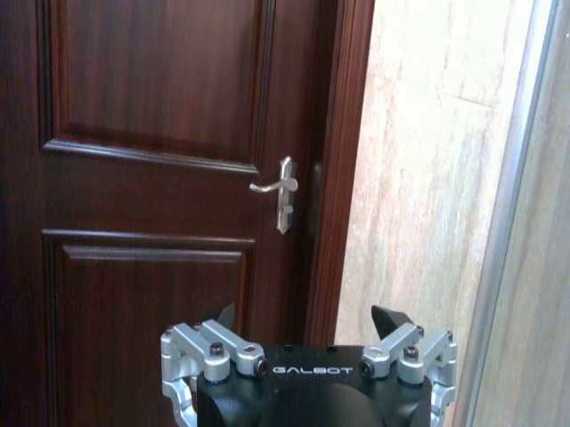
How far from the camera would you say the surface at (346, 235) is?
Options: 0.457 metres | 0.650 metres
0.650 metres
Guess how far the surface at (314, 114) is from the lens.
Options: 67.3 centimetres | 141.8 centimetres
67.3 centimetres
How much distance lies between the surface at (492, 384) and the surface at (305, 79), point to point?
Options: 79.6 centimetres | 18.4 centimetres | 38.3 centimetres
79.6 centimetres
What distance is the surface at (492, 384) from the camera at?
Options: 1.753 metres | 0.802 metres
0.802 metres
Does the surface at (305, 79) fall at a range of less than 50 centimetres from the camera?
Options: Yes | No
No
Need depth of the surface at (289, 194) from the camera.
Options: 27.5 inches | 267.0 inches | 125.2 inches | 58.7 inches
27.5 inches
